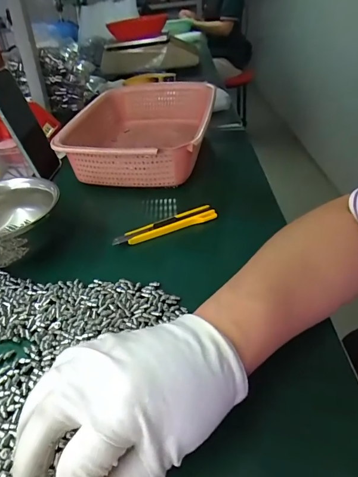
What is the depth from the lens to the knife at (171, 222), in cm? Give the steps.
Edge pixels: (112, 244), (215, 210)
Physical size across the line of sight ~ 13.0 cm
Size in pixels = sqrt((215 - 112)**2 + (244 - 210)**2) = 108 px
Focal length ~ 340 px
Distance = focal length * physical size / size in pixels = 340 * 13.0 / 108 = 40.9 cm
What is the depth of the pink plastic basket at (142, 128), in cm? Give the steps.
Edge pixels: (52, 139), (203, 138)
Physical size across the line of sight ~ 25.1 cm
Size in pixels = sqrt((203 - 52)**2 + (139 - 138)**2) = 151 px
Distance = focal length * physical size / size in pixels = 340 * 25.1 / 151 = 56.5 cm
